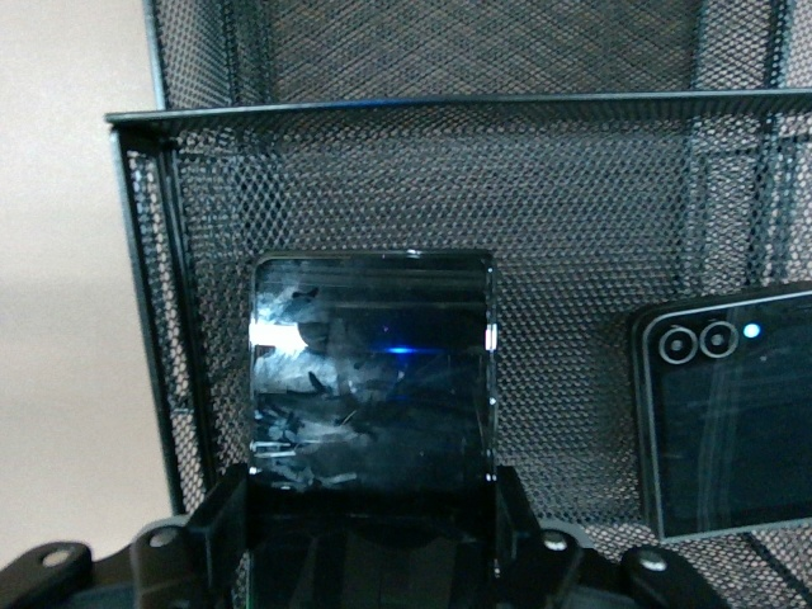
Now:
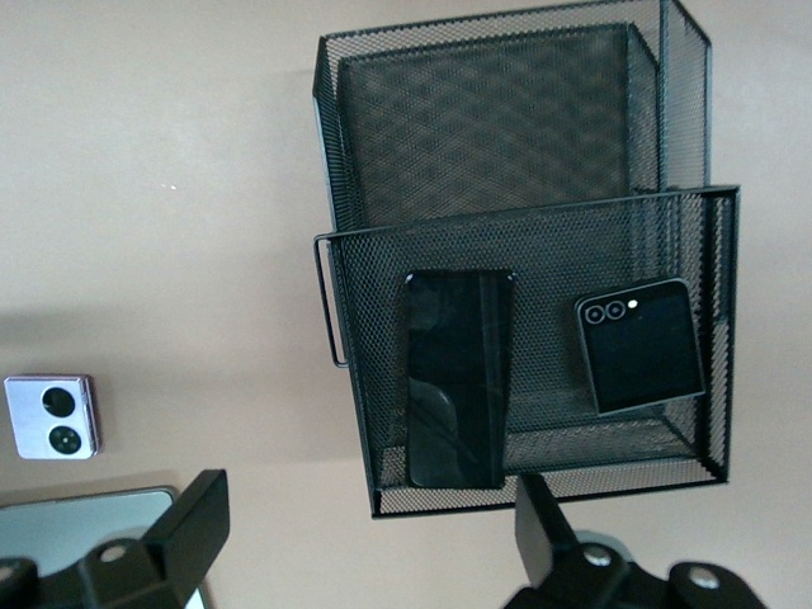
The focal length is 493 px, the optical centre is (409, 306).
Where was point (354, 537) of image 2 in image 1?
out of view
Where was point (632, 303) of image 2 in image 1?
[751, 330]
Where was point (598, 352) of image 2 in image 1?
[675, 419]
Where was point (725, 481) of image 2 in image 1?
out of view
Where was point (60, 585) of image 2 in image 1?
on the gripper
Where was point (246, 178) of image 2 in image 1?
[94, 85]
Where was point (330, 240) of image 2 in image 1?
[132, 137]
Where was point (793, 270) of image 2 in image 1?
out of view
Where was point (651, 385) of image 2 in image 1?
[772, 490]
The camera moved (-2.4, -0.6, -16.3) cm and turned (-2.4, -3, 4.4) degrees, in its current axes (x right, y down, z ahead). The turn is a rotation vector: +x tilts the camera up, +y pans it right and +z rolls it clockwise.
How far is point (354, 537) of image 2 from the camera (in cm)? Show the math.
In image 1: out of view, so can't triangulate
Depth ≈ 51.3 cm
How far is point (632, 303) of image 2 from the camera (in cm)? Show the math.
In image 1: (751, 330)
Lens distortion: small
Corrected for the turn = (751, 330) rotated by (2.4, 3, -4.4) degrees = (791, 282)
Parallax in x = 791 − 632 = 159 px
Pixels from centre = 791 − 409 = 382 px
Depth = (focal length × move right − pixels from centre × move ahead) ÷ parallax = (493 × (-2.4) − 382 × (-16.3)) ÷ 159 = (-1183.2 − (-6226.6)) ÷ 159 = 5043.4 ÷ 159 = 31.7 cm
